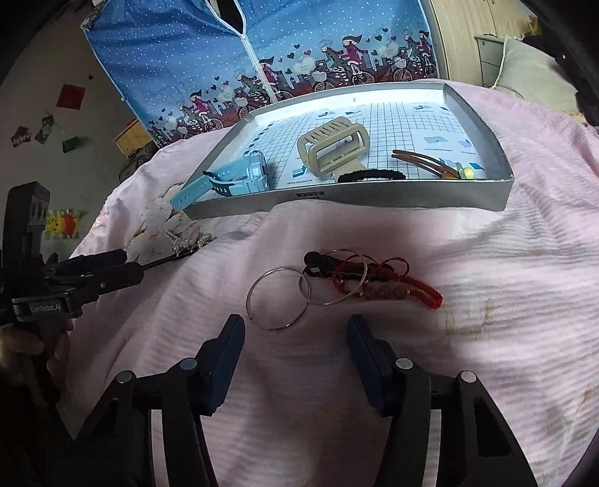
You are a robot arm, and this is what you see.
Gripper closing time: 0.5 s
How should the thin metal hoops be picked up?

Gently, by the rim

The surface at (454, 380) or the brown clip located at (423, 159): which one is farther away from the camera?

The brown clip located at (423, 159)

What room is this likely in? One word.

Bedroom

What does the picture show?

Gripper jaws face hoops and a red bracelet on pink striped fabric, with a shallow tray of hair accessories behind them.

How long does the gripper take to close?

The gripper takes 0.5 s to close.

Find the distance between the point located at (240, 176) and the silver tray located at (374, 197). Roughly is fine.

Roughly 13 cm

